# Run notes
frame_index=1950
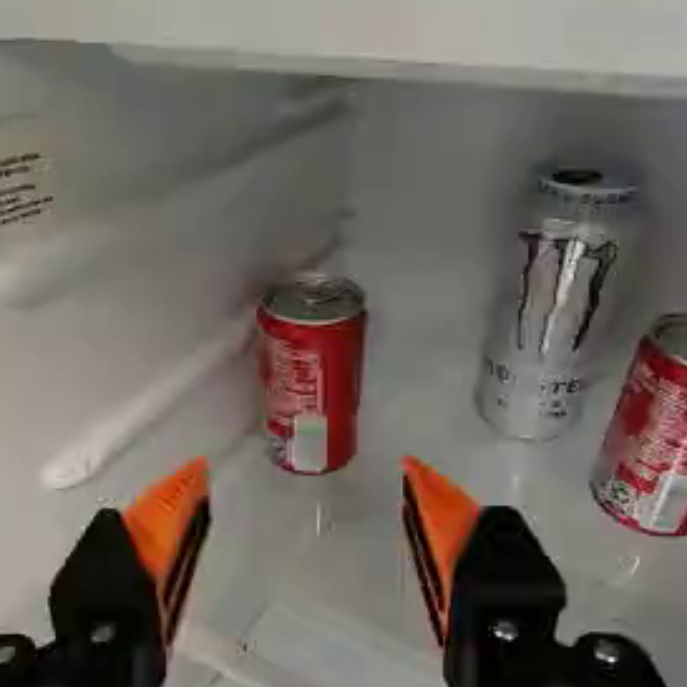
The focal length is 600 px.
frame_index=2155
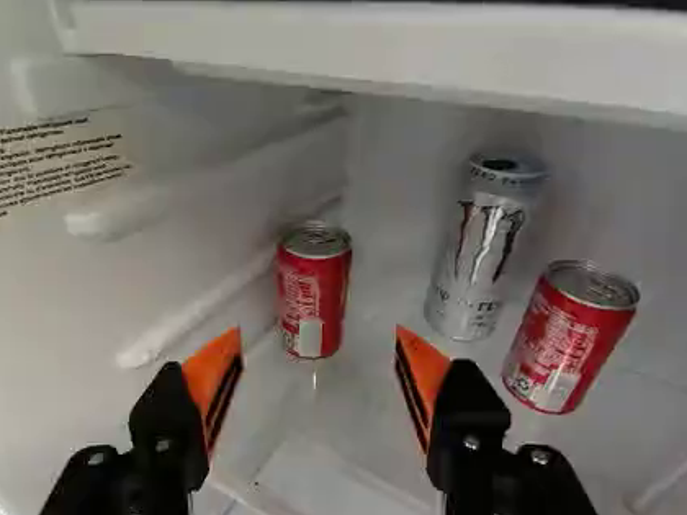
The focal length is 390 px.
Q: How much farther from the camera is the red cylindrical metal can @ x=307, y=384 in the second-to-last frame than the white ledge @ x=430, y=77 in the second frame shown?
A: 21.4 centimeters
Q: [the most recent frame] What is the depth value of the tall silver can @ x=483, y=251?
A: 29.5 centimeters
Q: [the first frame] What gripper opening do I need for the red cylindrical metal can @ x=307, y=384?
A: 5.2 centimeters
